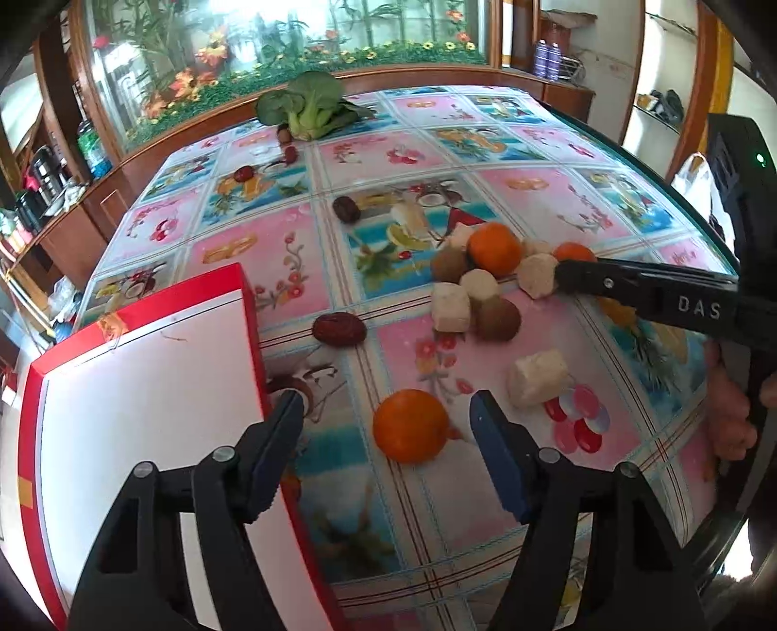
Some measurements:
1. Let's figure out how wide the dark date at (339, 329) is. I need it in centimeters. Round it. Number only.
2
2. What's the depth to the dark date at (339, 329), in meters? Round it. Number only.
0.16
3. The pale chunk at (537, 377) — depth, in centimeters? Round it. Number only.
12
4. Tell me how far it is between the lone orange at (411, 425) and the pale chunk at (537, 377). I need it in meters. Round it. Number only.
0.06
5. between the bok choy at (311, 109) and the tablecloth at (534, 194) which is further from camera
bok choy
